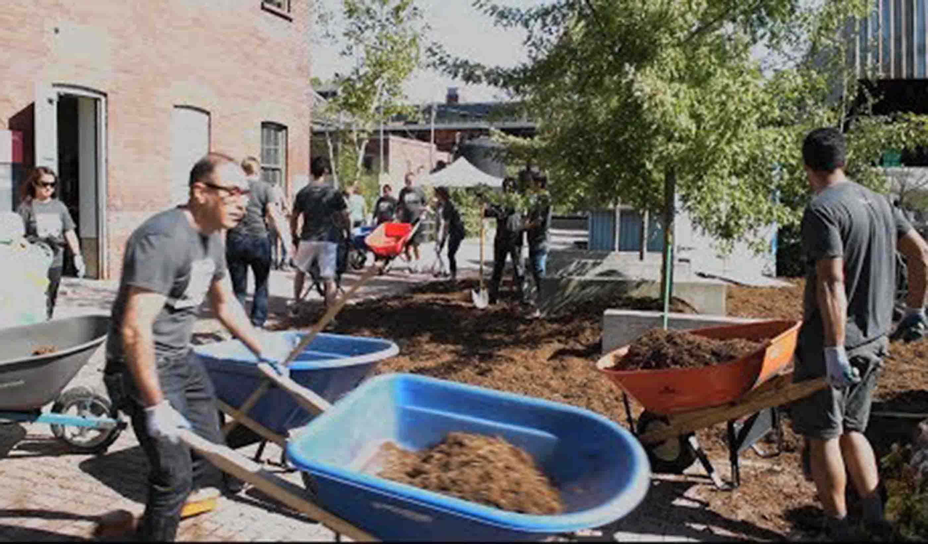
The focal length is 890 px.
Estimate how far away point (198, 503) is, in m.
4.56
